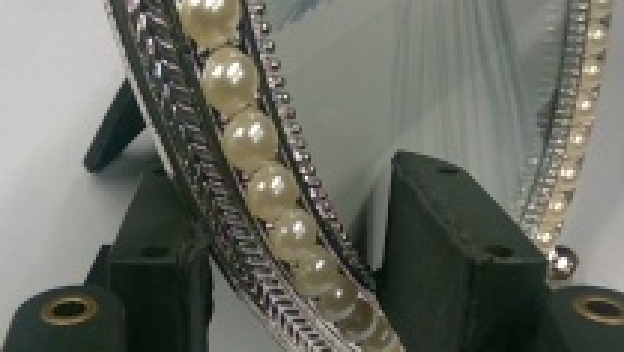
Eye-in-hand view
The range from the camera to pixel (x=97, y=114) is 0.208 metres.
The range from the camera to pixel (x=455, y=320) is 0.080 metres.
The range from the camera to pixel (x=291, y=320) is 0.092 metres.
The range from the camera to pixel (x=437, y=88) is 0.123 metres.
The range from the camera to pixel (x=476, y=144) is 0.136 metres.
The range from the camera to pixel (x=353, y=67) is 0.107 metres.
